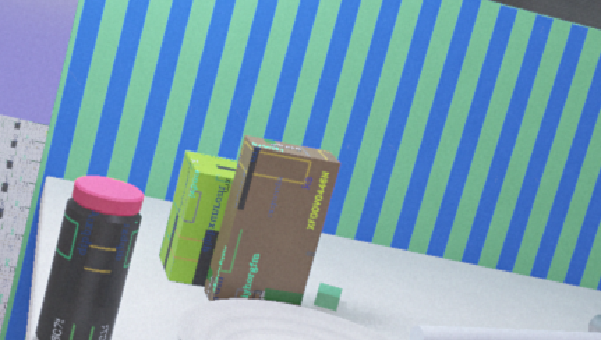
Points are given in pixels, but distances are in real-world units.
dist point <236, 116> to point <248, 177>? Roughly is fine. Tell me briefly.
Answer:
~1 ft
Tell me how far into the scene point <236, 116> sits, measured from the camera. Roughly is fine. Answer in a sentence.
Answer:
It's about 5 ft away.
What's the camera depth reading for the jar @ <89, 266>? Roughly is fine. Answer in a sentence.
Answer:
That's 4 ft.
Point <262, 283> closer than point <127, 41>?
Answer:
yep
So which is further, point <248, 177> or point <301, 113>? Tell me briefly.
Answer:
Point <301, 113>.
